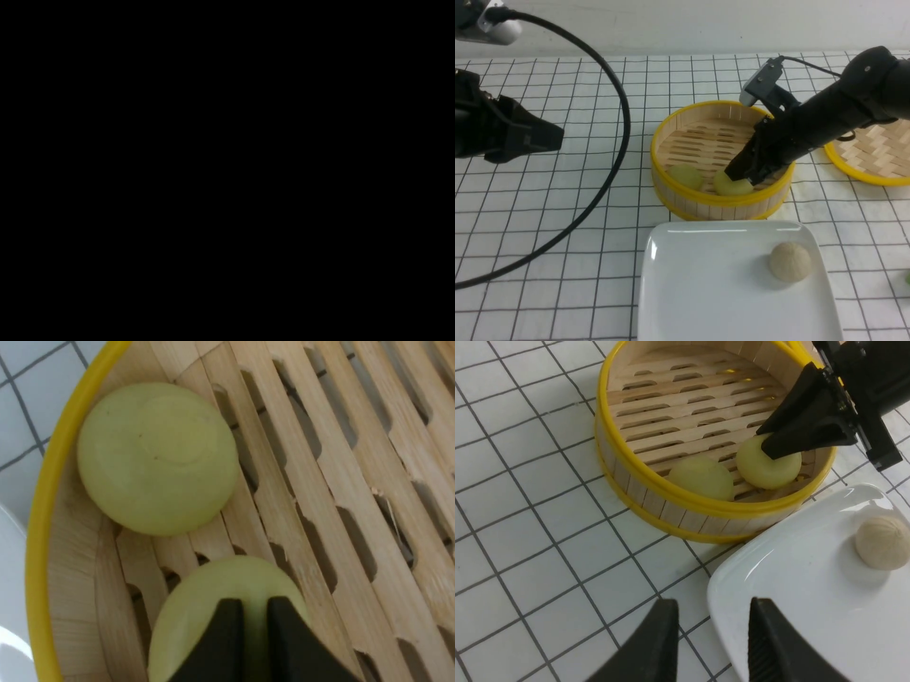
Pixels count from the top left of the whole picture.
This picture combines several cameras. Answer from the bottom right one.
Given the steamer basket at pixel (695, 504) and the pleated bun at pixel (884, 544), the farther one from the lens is the pleated bun.
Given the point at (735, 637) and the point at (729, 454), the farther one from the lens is the point at (729, 454).
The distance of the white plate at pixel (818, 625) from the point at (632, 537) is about 177 mm.
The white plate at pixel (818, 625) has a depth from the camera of 363 mm.
